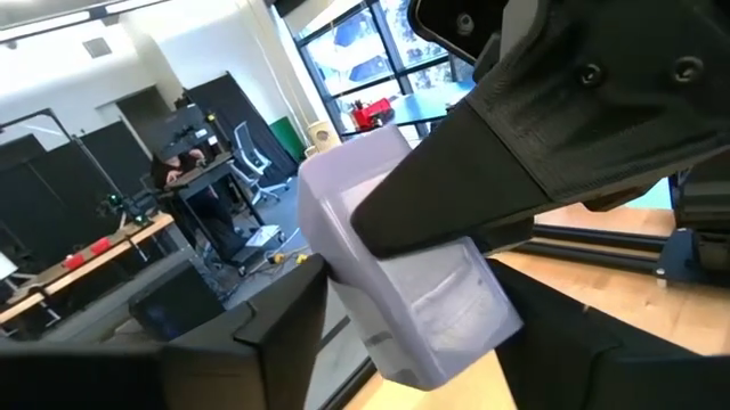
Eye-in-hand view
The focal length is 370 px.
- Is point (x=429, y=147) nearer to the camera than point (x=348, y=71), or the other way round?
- point (x=429, y=147)
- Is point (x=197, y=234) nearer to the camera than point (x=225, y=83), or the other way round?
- point (x=197, y=234)
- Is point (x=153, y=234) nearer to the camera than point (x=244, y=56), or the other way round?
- point (x=153, y=234)
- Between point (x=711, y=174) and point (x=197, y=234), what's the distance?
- 3.51 m
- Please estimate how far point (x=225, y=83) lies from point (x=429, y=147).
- 4.86 m
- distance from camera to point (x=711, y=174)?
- 0.43 m
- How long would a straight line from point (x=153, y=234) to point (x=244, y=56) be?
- 2.88 m
